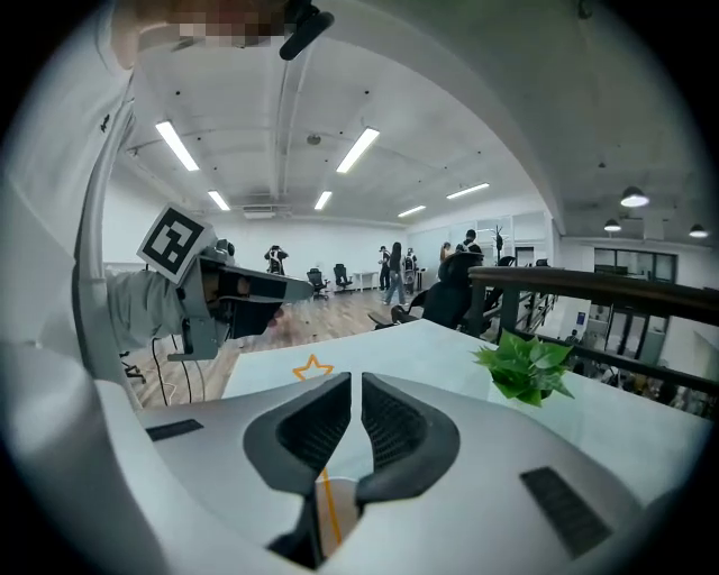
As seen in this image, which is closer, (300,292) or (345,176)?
(300,292)

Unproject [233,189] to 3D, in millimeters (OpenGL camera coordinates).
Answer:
(-3349, 2733, -3624)

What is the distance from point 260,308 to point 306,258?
584.7 centimetres

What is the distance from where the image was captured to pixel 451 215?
4.956 metres

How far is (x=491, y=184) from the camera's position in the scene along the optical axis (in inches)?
143.74

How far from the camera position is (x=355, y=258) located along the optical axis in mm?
6299

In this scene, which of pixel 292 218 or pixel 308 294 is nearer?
pixel 308 294

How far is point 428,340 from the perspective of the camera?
57.6cm

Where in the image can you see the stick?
(330, 505)

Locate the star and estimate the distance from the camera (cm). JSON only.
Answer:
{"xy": [314, 367], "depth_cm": 44.7}

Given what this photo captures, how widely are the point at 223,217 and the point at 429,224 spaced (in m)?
7.086

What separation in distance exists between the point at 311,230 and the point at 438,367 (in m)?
5.983

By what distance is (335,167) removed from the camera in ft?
12.434

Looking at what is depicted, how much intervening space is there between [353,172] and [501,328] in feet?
16.026

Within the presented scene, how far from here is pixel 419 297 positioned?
1563mm

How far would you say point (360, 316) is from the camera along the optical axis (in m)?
3.500

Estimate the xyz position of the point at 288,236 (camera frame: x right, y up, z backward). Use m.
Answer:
(-2.306, 1.800, -5.389)

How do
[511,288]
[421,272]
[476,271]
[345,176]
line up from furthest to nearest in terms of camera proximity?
[421,272]
[345,176]
[476,271]
[511,288]

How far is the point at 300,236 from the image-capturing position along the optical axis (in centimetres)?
554.0
